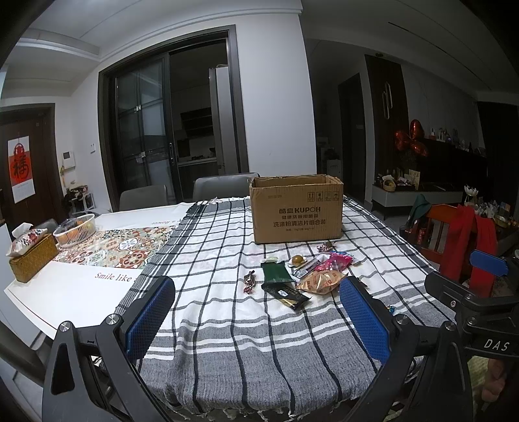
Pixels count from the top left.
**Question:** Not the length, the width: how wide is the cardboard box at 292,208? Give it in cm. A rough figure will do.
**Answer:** 23

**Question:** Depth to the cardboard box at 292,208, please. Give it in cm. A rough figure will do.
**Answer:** 48

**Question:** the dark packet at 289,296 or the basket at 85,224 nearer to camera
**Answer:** dark packet

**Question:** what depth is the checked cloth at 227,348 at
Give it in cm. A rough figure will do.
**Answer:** 24

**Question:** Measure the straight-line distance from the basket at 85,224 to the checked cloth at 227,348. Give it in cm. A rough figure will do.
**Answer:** 89

